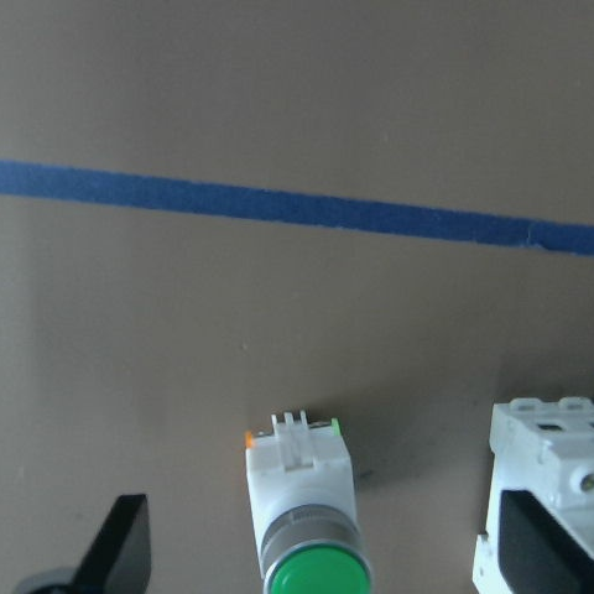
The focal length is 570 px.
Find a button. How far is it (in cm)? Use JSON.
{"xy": [302, 514], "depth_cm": 14.7}
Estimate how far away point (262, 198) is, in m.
0.174
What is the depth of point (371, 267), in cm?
18.2
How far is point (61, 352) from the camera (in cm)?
18.0
